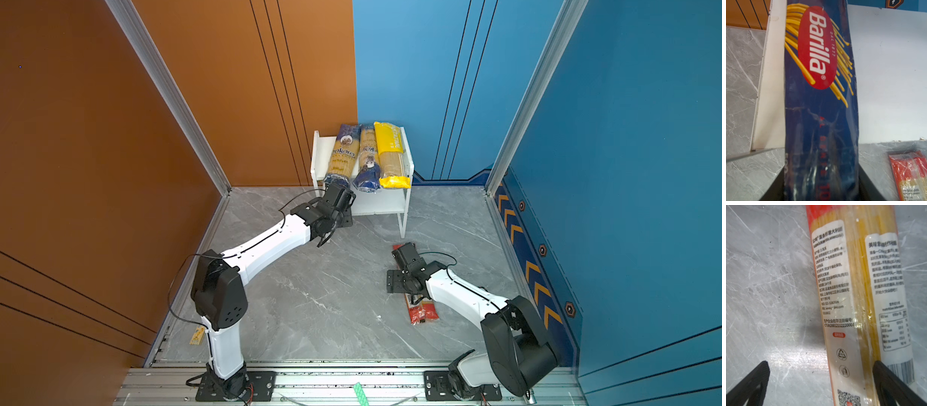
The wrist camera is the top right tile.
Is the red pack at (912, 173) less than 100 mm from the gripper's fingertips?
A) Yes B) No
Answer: B
